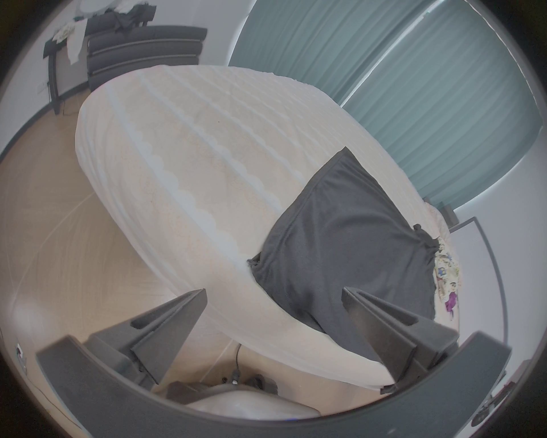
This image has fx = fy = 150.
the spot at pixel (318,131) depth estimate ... 0.37m
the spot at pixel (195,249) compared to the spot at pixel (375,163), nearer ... The spot at pixel (195,249)
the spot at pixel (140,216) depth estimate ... 0.12m
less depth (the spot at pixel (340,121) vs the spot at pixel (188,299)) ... The spot at pixel (188,299)
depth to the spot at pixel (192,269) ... 0.12m
